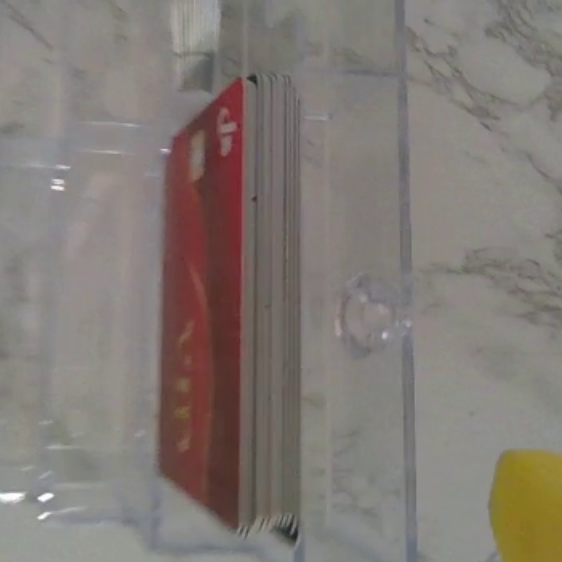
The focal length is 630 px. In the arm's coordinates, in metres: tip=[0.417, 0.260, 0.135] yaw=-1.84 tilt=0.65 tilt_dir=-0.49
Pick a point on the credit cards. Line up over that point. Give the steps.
Credit cards: at (264, 309)
Where the gripper would land: (200, 449)
Error right in the image ≈ 0.010 m
Error up in the image ≈ 0.027 m
Image right, in the arm's axes = (cos(yaw), sin(yaw)) = (cos(-1.84), sin(-1.84)) = (-0.266, -0.964)
Image up, in the arm's axes = (-sin(yaw), cos(yaw)) = (0.964, -0.266)
Move = error right × image right + error up × image up = 0.010 × (-0.266, -0.964) + 0.027 × (0.964, -0.266) = (0.023, -0.017) m
Target = tip + move = (0.417, 0.260) + (0.023, -0.017) = (0.440, 0.243) m
Distance to move = √(0.023² + (-0.017)²) = 0.029 m
Lined up before moving (within 0.02 m)? 0.029 ≥ 0.02, so no
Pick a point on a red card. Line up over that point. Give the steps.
Red card: at (208, 309)
Where the gripper would land: (200, 449)
Error right in the image ≈ 0.002 m
Error up in the image ≈ 0.027 m
Image right, in the arm's axes = (cos(yaw), sin(yaw)) = (cos(-1.84), sin(-1.84)) = (-0.266, -0.964)
Image up, in the arm's axes = (-sin(yaw), cos(yaw)) = (0.964, -0.266)
Move = error right × image right + error up × image up = 0.002 × (-0.266, -0.964) + 0.027 × (0.964, -0.266) = (0.025, -0.009) m
Target = tip + move = (0.417, 0.260) + (0.025, -0.009) = (0.442, 0.251) m
Distance to move = √(0.025² + (-0.009)²) = 0.027 m
Lined up before moving (within 0.02 m)? 0.027 ≥ 0.02, so no
